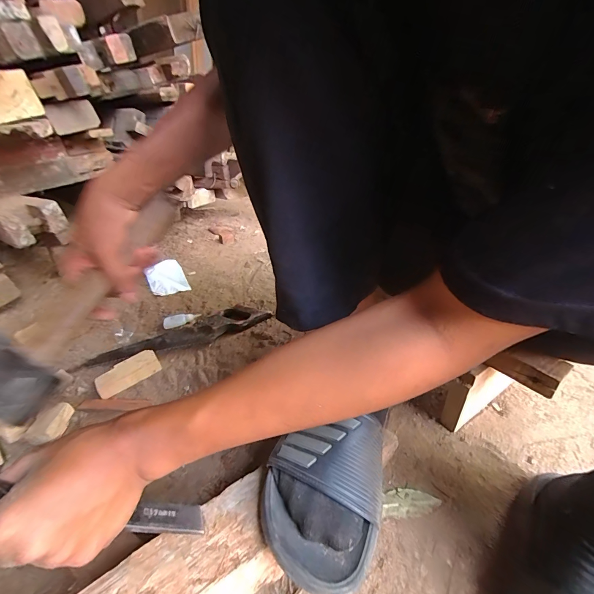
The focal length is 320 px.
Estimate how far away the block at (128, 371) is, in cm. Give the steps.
Endpoints: (96, 390), (157, 357)
Real size ~ 12.8 cm
Size in pixels = sqrt((157 - 96)**2 + (390 - 357)**2) = 69 px
Distance from the camera = focal length * real size / size in pixels = 320 * 12.8 / 69 = 59.4 cm
